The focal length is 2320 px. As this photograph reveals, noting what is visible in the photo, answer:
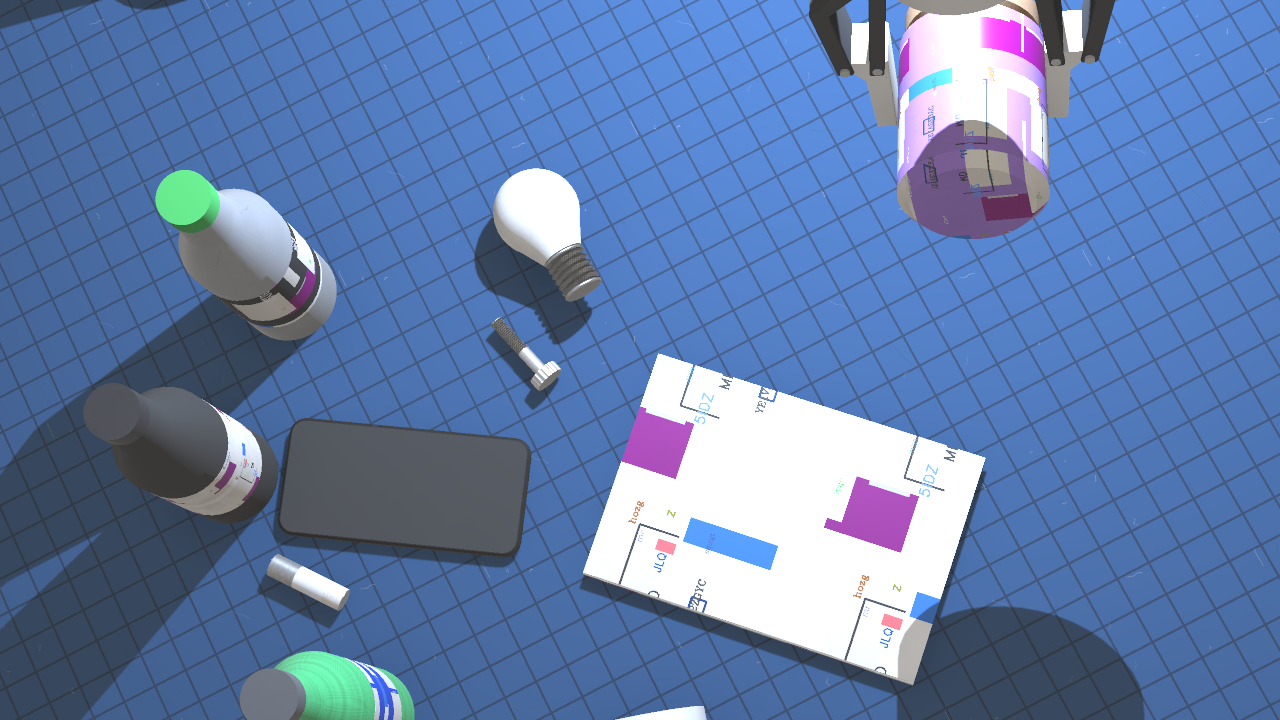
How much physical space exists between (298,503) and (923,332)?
39.3 centimetres

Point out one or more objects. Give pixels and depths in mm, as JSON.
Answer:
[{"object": "phone", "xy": [405, 487], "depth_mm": 1406}, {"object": "bottle", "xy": [184, 450], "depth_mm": 1264}]

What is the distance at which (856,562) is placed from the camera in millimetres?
1371

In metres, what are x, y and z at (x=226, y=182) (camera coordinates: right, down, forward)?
(-0.261, -0.112, 1.463)

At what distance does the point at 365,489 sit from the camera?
4.620 feet

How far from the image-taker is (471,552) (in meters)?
1.396

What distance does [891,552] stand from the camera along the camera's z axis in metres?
1.370

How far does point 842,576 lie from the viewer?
1.370m

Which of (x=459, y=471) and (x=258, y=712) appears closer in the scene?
(x=258, y=712)

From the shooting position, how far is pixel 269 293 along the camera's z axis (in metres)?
1.330

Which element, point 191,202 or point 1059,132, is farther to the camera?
point 1059,132

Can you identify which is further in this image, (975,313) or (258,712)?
(975,313)

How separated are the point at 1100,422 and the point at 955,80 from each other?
0.372 m

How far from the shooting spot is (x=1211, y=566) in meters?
1.360

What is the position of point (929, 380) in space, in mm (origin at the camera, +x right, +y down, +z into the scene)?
(174, 12, 1397)

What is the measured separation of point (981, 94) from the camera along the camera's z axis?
1.068 metres

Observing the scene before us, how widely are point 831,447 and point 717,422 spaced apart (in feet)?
0.230

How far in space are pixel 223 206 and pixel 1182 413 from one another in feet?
1.882
